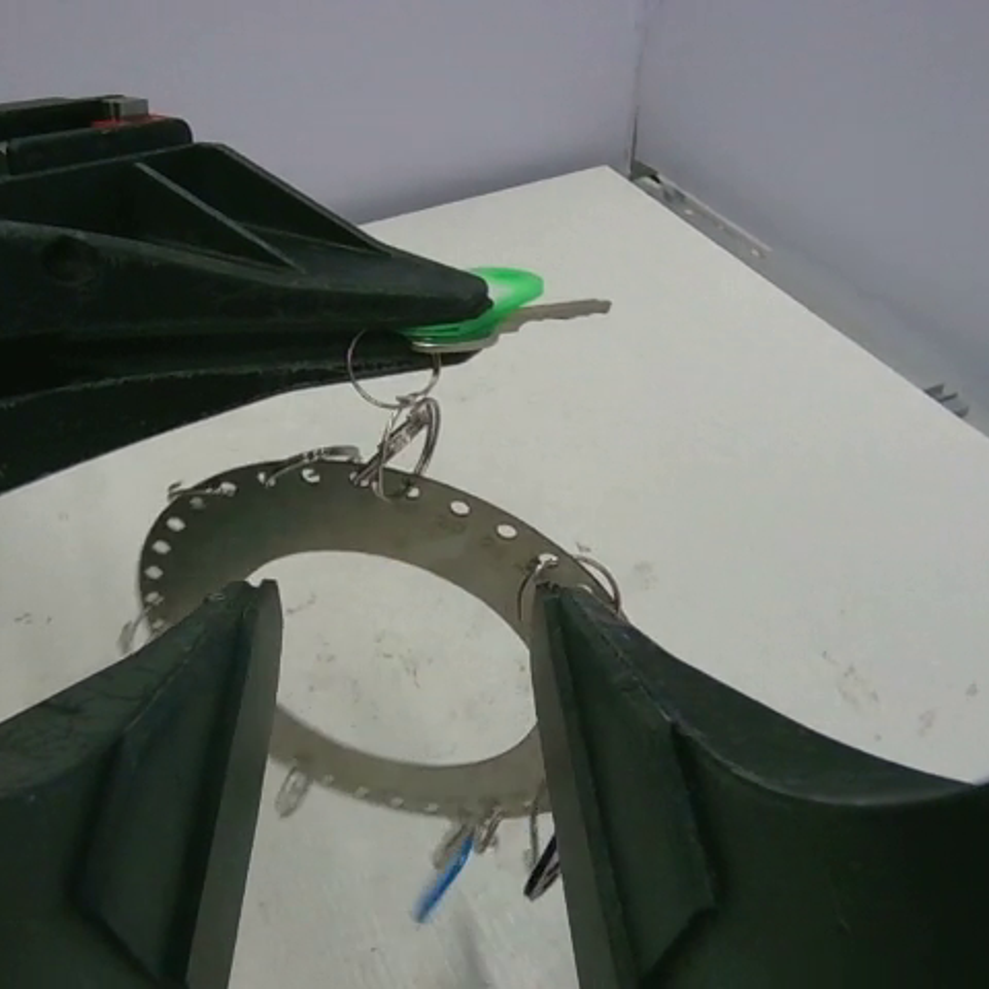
- If an editor dragged the two together until they overlapped, respecting occlusion by depth, which of the blue key at <441, 889> or the green-headed key at <518, 289> would stay fully visible?
- the green-headed key
- Would it be incorrect to say the blue key at <441, 889> sits farther from the lens than the green-headed key at <518, 289>?
- no
